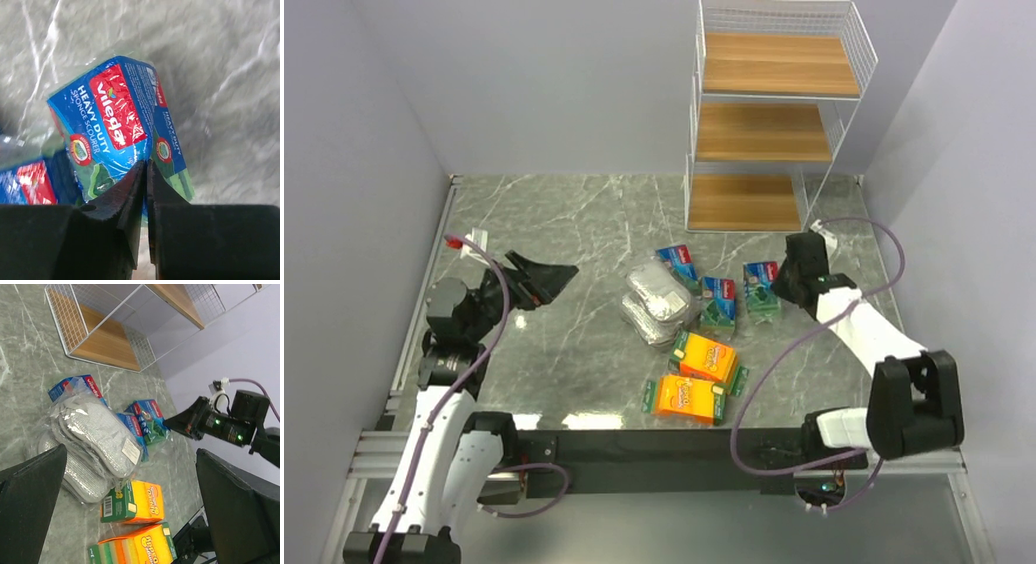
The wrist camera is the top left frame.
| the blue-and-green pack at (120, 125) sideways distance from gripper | left by 0.017 m |
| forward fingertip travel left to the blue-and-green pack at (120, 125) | 0.023 m |
